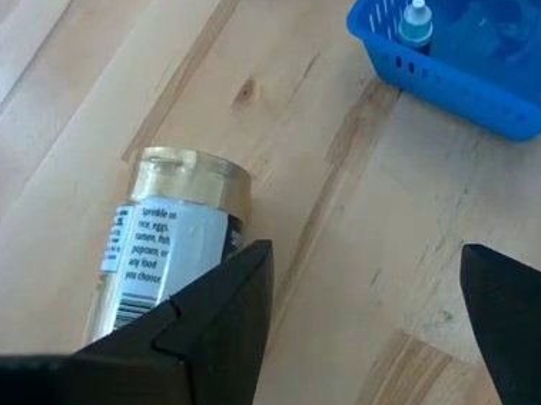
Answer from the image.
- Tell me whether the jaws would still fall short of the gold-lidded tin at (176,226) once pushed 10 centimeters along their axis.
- No
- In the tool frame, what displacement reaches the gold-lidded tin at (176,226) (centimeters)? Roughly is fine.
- Move the gripper 7 centimeters to the left, 3 centimeters down and 8 centimeters forward.
